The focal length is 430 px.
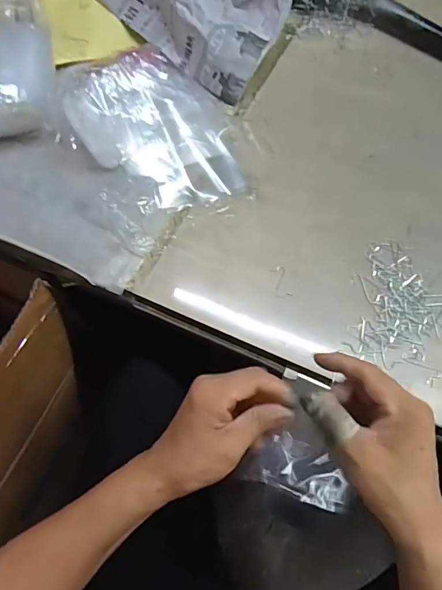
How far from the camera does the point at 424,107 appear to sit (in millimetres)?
536

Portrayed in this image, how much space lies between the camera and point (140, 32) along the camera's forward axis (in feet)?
1.969

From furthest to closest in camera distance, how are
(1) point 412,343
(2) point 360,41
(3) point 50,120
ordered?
1. (2) point 360,41
2. (3) point 50,120
3. (1) point 412,343

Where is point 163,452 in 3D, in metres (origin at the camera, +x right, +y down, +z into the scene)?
(-0.044, 0.118, 0.324)

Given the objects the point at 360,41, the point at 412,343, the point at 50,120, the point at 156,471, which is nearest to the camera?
the point at 156,471

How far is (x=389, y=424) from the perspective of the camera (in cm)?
29.6

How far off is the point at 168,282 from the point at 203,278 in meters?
0.037

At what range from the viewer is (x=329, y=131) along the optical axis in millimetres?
536

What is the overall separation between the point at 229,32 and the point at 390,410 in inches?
19.17

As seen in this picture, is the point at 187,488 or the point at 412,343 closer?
the point at 187,488

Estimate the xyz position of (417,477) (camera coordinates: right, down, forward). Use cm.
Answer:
(13.1, 12.2, 28.7)

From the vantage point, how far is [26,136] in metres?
0.527

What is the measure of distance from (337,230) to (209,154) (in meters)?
0.176

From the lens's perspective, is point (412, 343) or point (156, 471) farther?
point (412, 343)

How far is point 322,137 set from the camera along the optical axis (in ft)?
1.744

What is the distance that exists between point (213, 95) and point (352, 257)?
0.282 metres

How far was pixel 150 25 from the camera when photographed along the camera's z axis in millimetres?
597

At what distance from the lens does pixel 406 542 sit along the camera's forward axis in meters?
0.278

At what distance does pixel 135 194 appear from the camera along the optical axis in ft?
1.607

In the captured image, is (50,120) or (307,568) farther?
(307,568)

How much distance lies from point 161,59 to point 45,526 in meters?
0.549

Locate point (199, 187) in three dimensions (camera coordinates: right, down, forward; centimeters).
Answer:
(-2.5, -12.3, 49.3)

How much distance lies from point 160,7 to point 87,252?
37.4 centimetres
